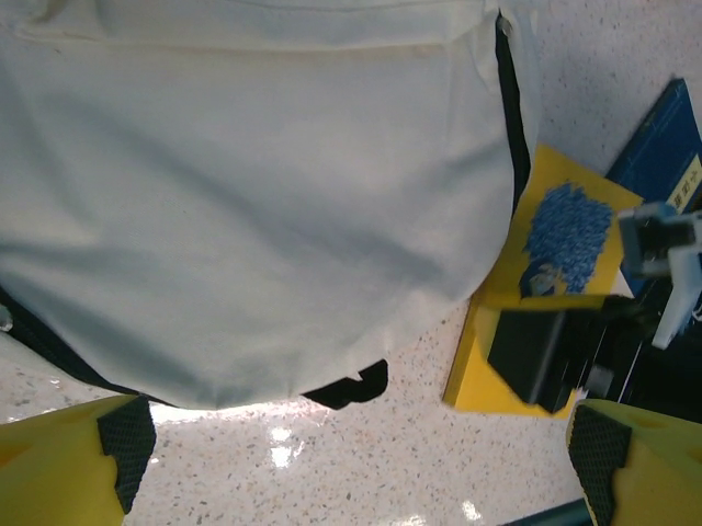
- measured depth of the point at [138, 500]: 21.9 cm
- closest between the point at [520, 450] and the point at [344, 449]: the point at [344, 449]
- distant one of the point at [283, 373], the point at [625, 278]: the point at [625, 278]
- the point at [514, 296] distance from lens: 32.4 cm
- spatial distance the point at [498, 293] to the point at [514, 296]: 1.6 cm
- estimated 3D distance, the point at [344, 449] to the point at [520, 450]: 19.5 cm
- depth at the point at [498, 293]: 31.9 cm
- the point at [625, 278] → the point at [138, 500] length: 44.5 cm
